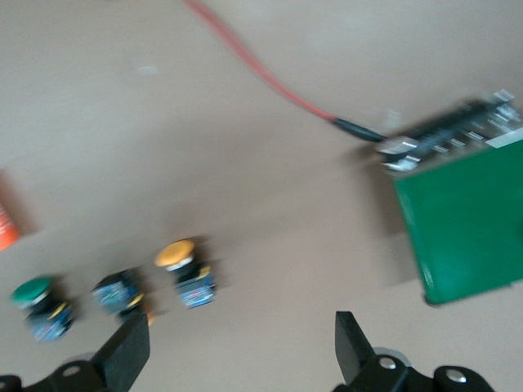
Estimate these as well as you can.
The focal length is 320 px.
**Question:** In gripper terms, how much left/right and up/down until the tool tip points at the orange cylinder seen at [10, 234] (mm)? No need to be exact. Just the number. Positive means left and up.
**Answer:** [281, 5]

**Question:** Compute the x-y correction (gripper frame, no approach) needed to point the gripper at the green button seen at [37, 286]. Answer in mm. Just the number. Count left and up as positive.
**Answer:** [271, -65]

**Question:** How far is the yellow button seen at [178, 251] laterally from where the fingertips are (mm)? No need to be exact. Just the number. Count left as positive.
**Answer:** 87

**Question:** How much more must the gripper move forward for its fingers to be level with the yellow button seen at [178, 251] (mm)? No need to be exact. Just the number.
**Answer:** 194

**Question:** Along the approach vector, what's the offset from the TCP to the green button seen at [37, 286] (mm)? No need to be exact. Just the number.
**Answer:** 219

